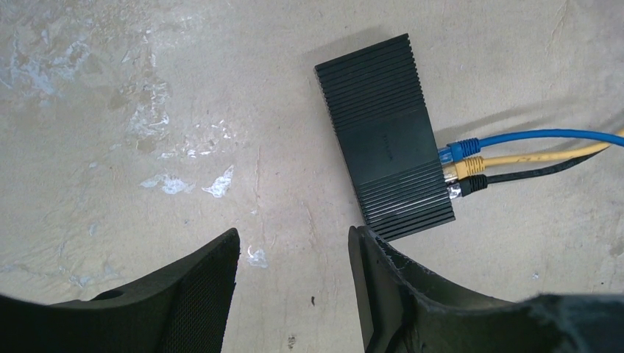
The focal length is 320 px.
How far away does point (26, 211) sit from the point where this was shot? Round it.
24 centimetres
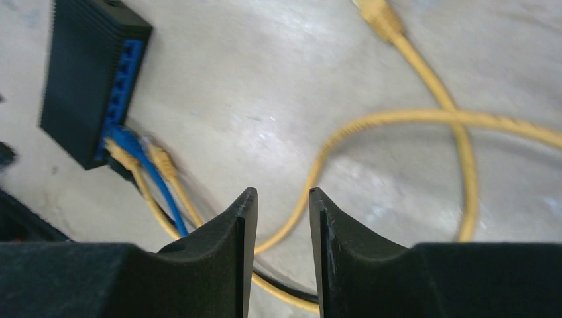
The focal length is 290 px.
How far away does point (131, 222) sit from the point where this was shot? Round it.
30 centimetres
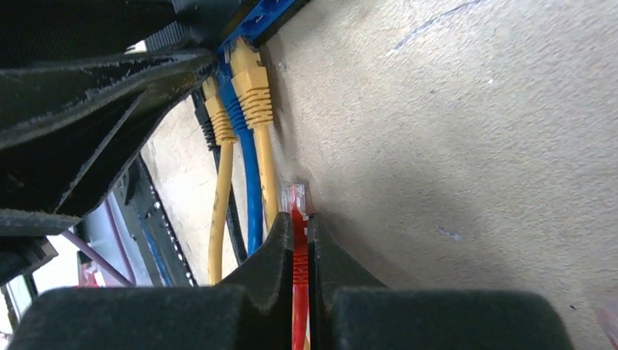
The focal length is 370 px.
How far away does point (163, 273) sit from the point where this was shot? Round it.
35 centimetres
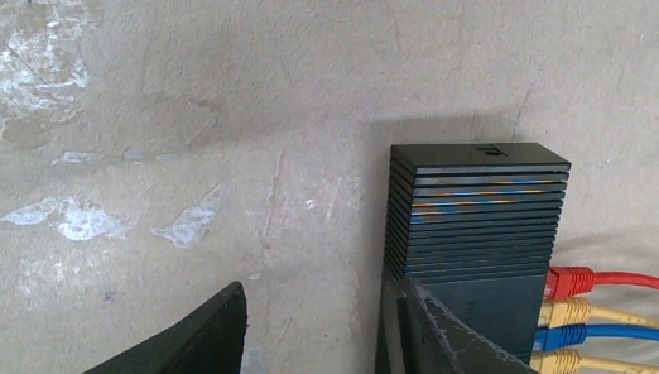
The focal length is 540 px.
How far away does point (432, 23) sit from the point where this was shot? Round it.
21 centimetres
